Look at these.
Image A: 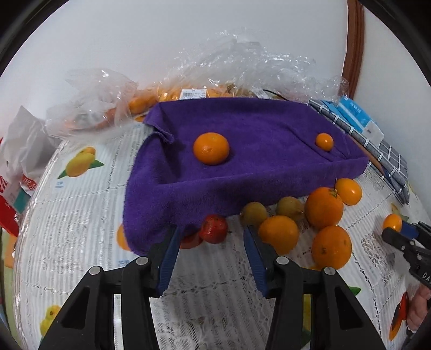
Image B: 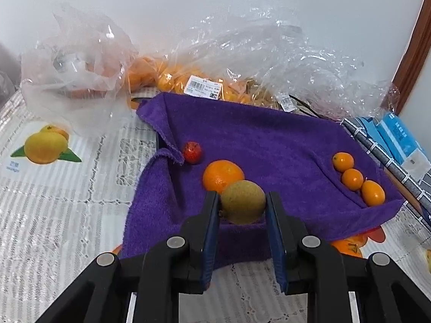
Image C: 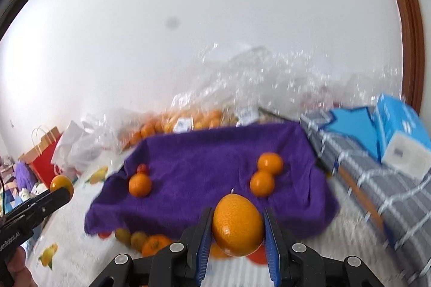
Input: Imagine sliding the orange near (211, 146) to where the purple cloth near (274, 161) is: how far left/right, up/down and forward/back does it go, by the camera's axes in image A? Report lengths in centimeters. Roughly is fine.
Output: right: 8; down: 1; forward: 3
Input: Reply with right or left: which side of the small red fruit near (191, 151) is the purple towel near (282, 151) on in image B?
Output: right
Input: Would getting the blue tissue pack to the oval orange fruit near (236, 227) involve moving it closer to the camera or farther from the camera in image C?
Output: closer
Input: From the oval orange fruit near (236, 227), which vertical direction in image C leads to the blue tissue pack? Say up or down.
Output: up
